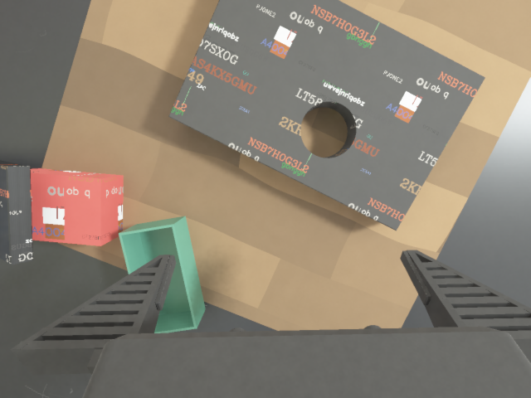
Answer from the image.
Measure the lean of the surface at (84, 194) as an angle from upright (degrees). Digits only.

90

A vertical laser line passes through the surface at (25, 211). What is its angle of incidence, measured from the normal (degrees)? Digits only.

59

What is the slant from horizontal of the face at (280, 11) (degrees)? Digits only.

0

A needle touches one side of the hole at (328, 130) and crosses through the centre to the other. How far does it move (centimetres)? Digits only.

3.2

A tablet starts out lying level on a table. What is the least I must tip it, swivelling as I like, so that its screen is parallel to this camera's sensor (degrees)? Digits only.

9

